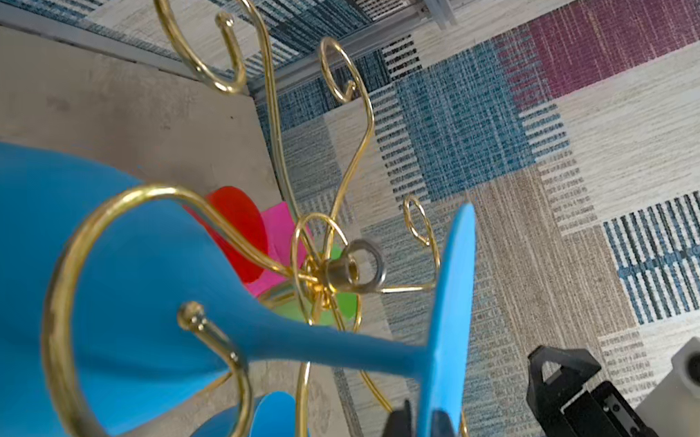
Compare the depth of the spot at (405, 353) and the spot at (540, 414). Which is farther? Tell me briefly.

The spot at (540, 414) sits farther back.

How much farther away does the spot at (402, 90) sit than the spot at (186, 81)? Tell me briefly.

I'd say 13.2 cm.

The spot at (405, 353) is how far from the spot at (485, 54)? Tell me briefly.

~77.7 cm

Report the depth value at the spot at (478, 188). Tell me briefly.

Maybe 79.3 cm.

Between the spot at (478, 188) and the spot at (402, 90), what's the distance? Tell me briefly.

I get 22.0 cm.

